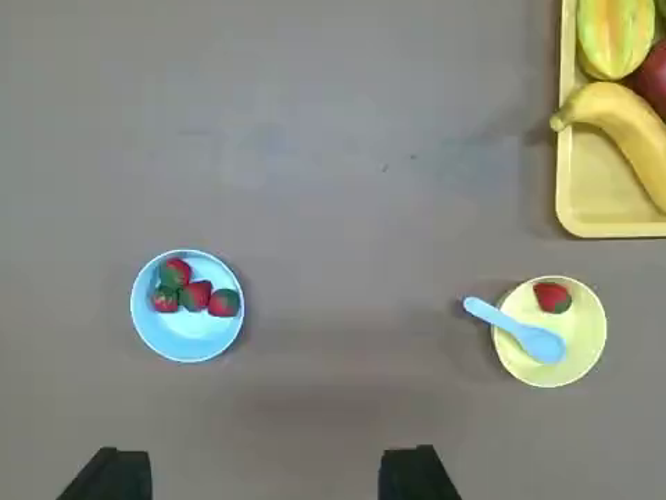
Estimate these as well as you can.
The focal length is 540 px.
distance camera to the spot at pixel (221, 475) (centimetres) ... 60.9
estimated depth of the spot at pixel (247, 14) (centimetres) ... 58.1
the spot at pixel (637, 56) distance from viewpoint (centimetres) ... 54.5
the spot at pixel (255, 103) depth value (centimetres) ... 58.7
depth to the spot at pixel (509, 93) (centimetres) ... 59.9
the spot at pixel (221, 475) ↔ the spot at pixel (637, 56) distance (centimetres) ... 62.4
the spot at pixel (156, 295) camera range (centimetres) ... 55.8
